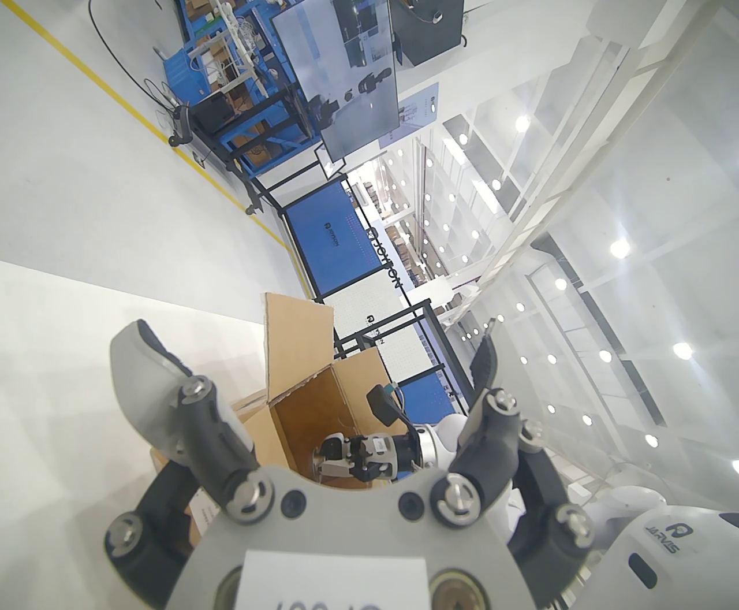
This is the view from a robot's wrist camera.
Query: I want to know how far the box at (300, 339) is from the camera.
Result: Its depth is about 385 mm.
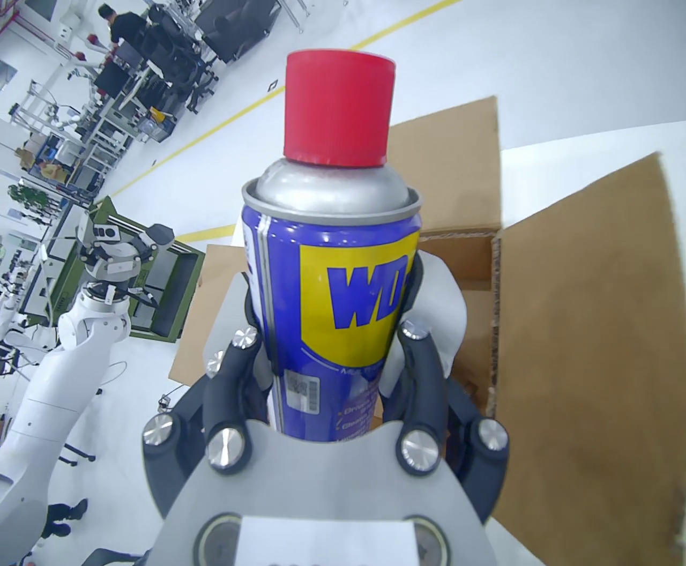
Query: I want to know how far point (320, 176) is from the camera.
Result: Its depth is about 71 mm.
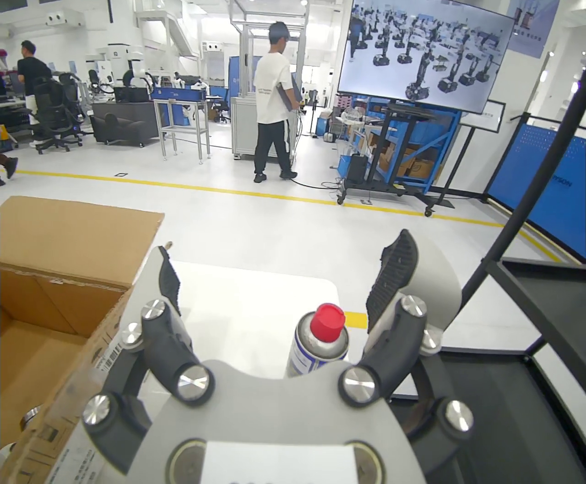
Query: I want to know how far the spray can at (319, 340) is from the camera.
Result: Its depth is about 235 mm.
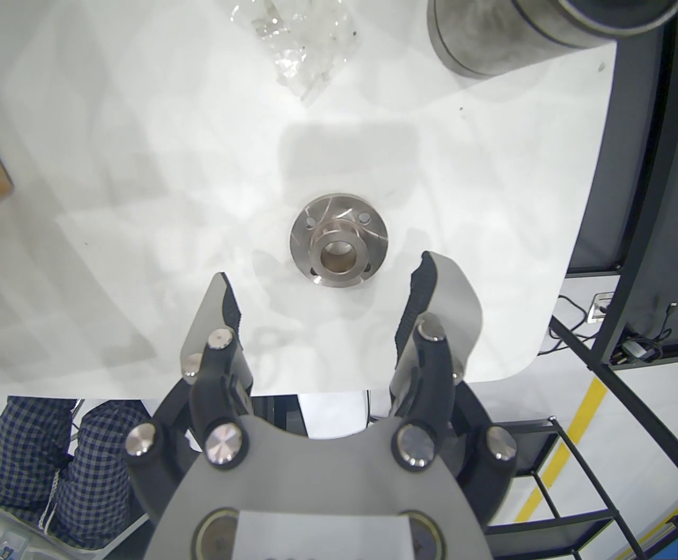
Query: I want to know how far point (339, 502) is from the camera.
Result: Its depth is about 49 mm.
